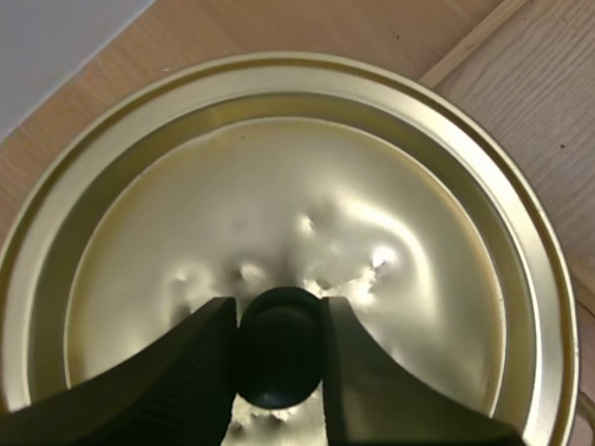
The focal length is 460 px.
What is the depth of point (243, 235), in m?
0.14
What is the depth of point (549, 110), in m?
0.24
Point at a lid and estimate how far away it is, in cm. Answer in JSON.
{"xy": [250, 174], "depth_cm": 14.3}
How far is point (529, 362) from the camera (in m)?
0.13
